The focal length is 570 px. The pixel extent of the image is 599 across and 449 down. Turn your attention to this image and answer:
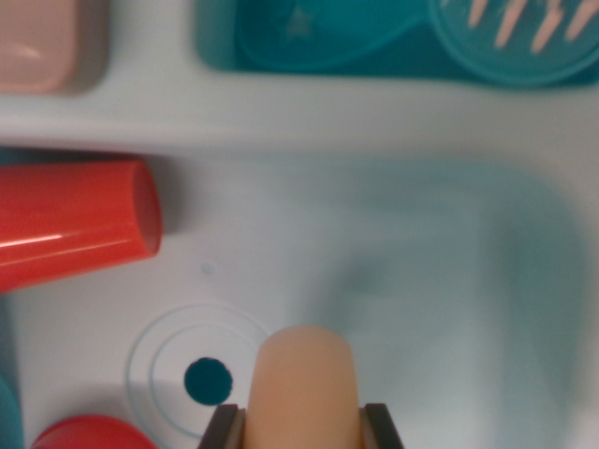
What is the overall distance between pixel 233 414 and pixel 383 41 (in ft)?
0.326

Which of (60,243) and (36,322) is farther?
(36,322)

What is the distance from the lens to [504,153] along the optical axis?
12.7cm

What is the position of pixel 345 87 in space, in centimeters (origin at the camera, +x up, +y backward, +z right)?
(3.2, -12.7, 0.9)

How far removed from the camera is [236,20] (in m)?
0.153

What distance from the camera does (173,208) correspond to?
196 millimetres

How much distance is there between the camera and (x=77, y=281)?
0.667ft

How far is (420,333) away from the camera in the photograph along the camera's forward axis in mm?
197

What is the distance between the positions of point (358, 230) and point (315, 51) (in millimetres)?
64

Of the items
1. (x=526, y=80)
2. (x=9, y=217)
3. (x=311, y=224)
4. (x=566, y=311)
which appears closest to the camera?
(x=526, y=80)

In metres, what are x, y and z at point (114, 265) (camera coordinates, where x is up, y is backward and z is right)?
(-0.011, -0.177, -0.058)

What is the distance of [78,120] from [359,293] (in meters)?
0.107

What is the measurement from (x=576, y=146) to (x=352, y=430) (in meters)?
0.083

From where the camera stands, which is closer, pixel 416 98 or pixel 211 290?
pixel 416 98

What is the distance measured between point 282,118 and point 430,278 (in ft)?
0.299

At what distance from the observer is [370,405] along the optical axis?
5.83 inches

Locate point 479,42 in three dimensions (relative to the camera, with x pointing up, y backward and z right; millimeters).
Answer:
(38, -116, 35)

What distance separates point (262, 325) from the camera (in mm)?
201

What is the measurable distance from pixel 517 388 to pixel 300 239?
0.082 metres

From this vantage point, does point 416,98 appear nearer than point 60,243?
Yes

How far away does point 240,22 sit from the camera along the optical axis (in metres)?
0.155

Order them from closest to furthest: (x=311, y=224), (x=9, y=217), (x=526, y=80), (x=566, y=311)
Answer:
(x=526, y=80), (x=566, y=311), (x=9, y=217), (x=311, y=224)

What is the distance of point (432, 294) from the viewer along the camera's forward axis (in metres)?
0.195
